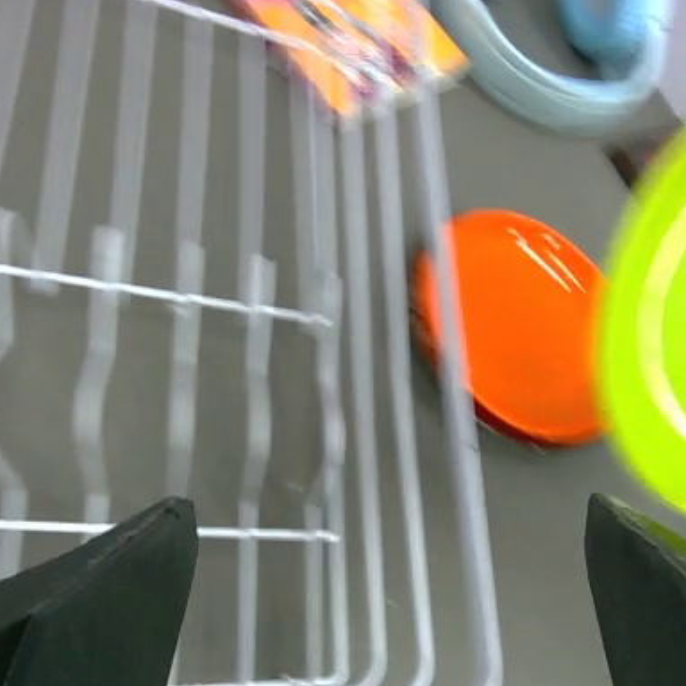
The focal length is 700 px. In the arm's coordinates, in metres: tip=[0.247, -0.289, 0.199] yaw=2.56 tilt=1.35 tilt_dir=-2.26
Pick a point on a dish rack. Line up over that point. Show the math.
Dish rack: at (13, 384)
Going straight down, the gripper lands at: (203, 636)
Gap right in the image ~ -0.095 m
Gap up in the image ~ 0.097 m
Image right, in the arm's axes = (cos(yaw), sin(yaw)) = (cos(2.56), sin(2.56)) = (-0.836, 0.549)
Image up, in the arm's axes = (-sin(yaw), cos(yaw)) = (-0.549, -0.836)
Move = gap right * image right + gap up * image up = -0.095 * (-0.836, 0.549) + 0.097 * (-0.549, -0.836) = (0.026, -0.133) m
New position = tip + move = (0.247, -0.289) + (0.026, -0.133) = (0.273, -0.422) m
Length of the move = sqrt(0.026**2 + (-0.133)**2) = 0.136 m
Lined up before the move (within 0.02 m)? 0.136 >= 0.02, so no
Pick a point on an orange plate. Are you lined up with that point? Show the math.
Orange plate: at (529, 286)
Going straight down, the gripper lands at: (203, 636)
Gap right in the image ~ 0.173 m
Gap up in the image ~ 0.224 m
Image right, in the arm's axes = (cos(yaw), sin(yaw)) = (cos(2.56), sin(2.56)) = (-0.836, 0.549)
Image up, in the arm's axes = (-sin(yaw), cos(yaw)) = (-0.549, -0.836)
Move = gap right * image right + gap up * image up = 0.173 * (-0.836, 0.549) + 0.224 * (-0.549, -0.836) = (-0.268, -0.092) m
New position = tip + move = (0.247, -0.289) + (-0.268, -0.092) = (-0.021, -0.381) m
Length of the move = sqrt((-0.268)**2 + (-0.092)**2) = 0.283 m
Lined up (within 0.02 m)? 0.283 >= 0.02, so no
